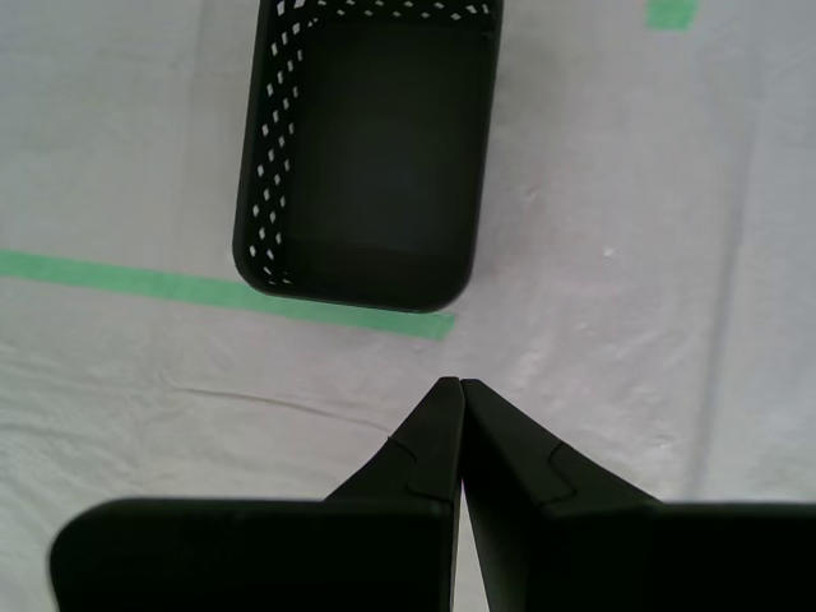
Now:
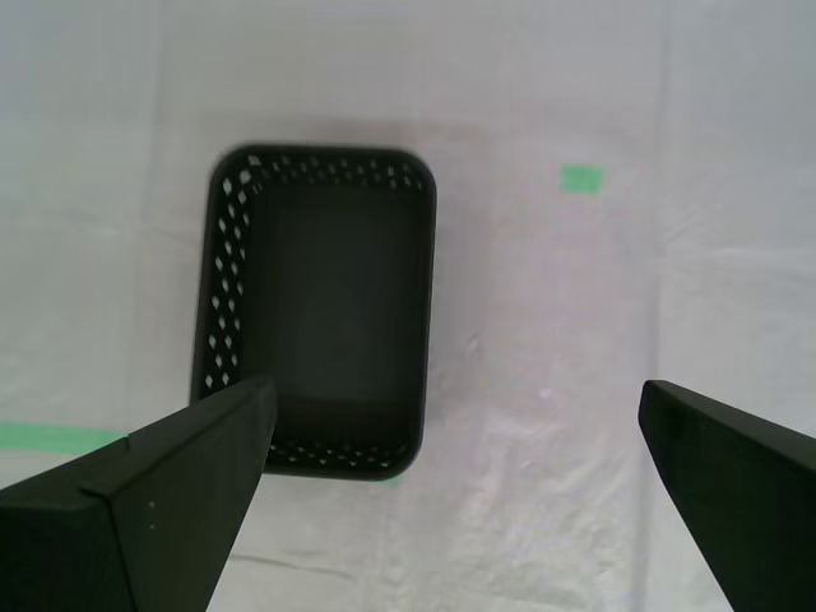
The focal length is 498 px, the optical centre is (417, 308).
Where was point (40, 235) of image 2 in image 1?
[99, 76]
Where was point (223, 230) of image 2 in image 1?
[275, 54]
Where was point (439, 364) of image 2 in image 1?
[494, 215]
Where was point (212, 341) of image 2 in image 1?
[260, 169]
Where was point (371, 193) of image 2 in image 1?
[432, 30]
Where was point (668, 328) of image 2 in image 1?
[759, 185]
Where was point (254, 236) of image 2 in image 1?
[308, 74]
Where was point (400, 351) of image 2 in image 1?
[454, 200]
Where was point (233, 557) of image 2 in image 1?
[272, 403]
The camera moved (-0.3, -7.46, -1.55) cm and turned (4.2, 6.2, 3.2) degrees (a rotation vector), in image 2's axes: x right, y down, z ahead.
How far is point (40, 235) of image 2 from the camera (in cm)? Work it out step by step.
In image 1: (99, 76)
Lens distortion: small
Corrected for the turn = (99, 76) rotated by (-4.2, -6.2, -3.2) degrees = (16, 123)
Disparity in y = 123 − 235 = -112 px
Pixels from centre = 123 − 308 = -185 px
Depth = (focal length × move down − pixels from centre × move ahead) / disparity = (498 × (-7.46) − (-185) × (-1.55)) / (-112) = (-3715.08 − 286.75) / (-112) = -4001.83 / (-112) = 35.7 cm
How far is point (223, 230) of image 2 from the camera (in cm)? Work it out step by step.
In image 1: (275, 54)
Lens distortion: small
Corrected for the turn = (275, 54) rotated by (-4.2, -6.2, -3.2) degrees = (207, 99)
Disparity in y = 99 − 230 = -131 px
Pixels from centre = 99 − 308 = -209 px
Depth = (focal length × move down − pixels from centre × move ahead) / disparity = (498 × (-7.46) − (-209) × (-1.55)) / (-131) = (-3715.08 − 323.95) / (-131) = -4039.03 / (-131) = 30.8 cm
